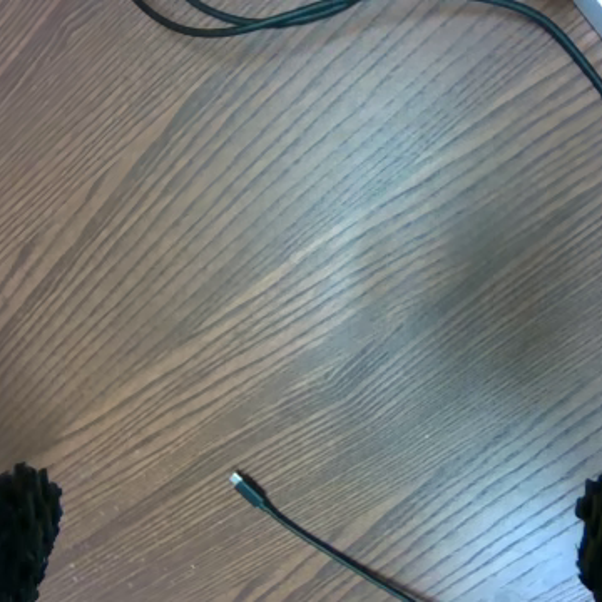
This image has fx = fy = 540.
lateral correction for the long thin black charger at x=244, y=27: Left.
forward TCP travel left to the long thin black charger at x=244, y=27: 11.5 inches.
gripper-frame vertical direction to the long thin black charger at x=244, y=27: Up.
